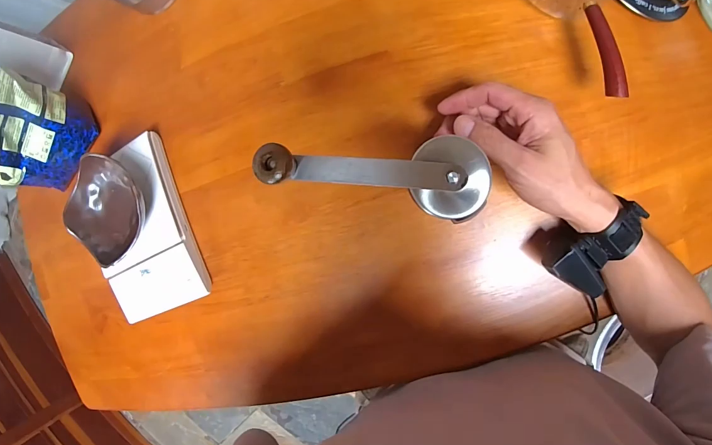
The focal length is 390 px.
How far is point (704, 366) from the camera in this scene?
0.195 m

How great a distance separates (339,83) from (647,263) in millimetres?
322

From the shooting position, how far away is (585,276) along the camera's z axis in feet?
0.943

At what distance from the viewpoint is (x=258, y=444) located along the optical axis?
325 millimetres

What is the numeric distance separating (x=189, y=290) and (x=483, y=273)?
0.290 m

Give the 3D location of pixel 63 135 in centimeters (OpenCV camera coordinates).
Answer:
(-33.7, -9.4, 34.0)

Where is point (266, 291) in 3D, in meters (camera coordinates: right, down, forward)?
(-0.090, 0.069, 0.376)

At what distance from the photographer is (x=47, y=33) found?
1.278 ft

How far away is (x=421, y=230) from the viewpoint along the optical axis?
1.139 feet

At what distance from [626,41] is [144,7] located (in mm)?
522

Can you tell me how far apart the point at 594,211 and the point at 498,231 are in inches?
3.87

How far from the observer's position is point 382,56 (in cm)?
33.7

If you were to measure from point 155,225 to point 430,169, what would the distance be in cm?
28.6

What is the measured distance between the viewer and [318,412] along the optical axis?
118.9cm

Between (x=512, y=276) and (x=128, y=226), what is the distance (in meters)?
0.386

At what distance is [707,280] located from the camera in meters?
0.904

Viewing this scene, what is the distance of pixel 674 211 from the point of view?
30.2 cm

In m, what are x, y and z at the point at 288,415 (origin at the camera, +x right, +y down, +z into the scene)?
(-0.235, 0.662, 1.195)
